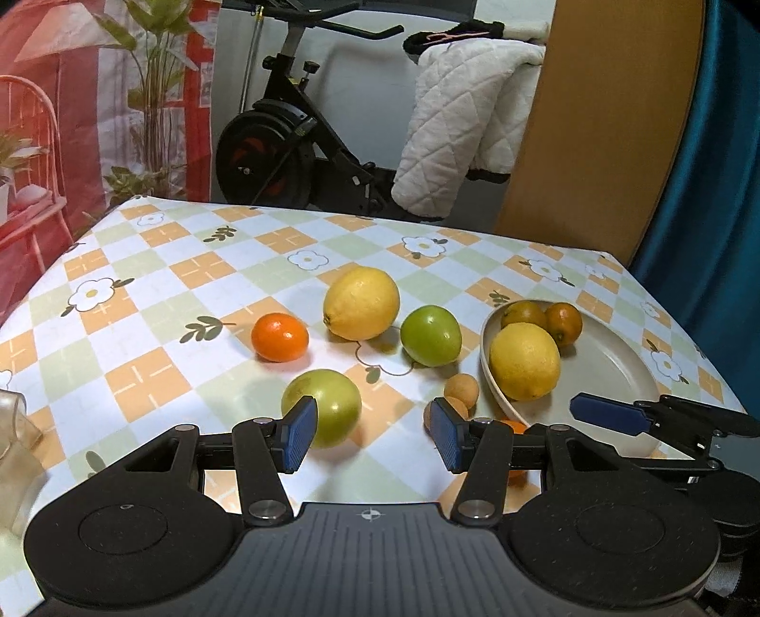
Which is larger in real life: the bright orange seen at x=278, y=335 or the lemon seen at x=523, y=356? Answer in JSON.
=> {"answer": "lemon"}
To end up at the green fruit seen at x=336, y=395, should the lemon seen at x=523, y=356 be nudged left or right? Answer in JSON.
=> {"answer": "left"}
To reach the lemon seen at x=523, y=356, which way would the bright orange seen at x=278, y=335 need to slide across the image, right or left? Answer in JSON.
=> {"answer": "right"}
